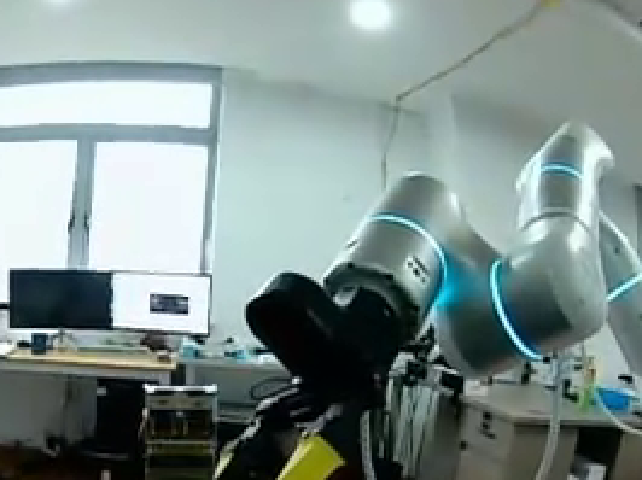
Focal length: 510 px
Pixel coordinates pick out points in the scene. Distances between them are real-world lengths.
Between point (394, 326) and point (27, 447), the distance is 301 cm.
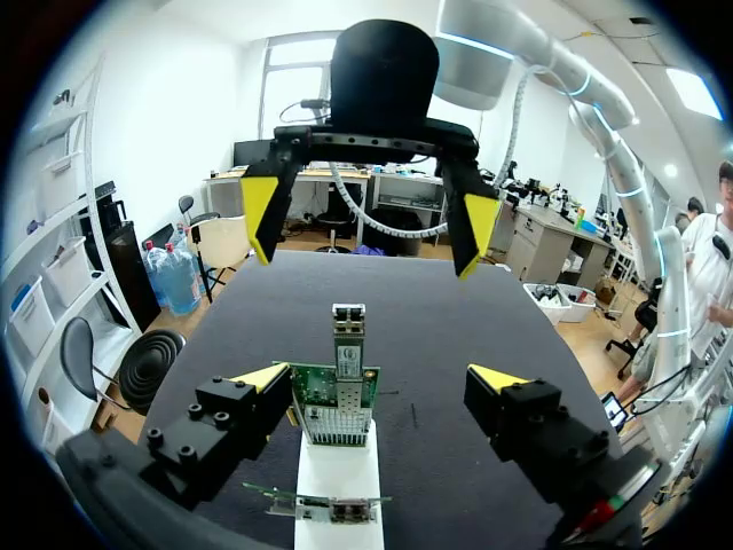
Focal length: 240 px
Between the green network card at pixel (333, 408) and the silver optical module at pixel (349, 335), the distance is 7 cm.
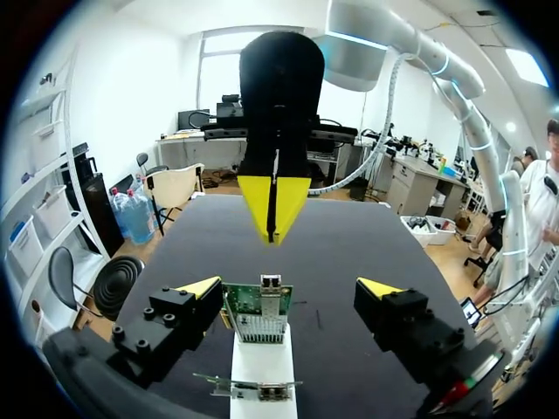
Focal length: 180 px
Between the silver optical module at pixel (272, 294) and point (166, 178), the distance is 126 cm.
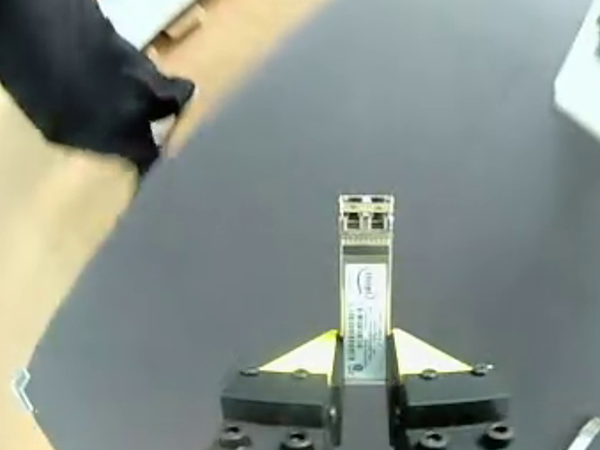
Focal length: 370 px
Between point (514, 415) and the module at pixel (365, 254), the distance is 19 cm.
